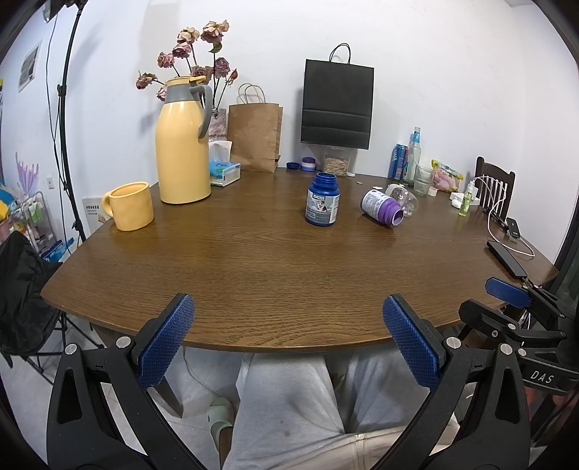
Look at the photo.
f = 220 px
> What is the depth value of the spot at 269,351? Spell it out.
Twenty-one centimetres
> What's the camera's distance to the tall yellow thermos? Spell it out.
Forty-three centimetres
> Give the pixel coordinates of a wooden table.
253,275
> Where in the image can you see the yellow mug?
130,206
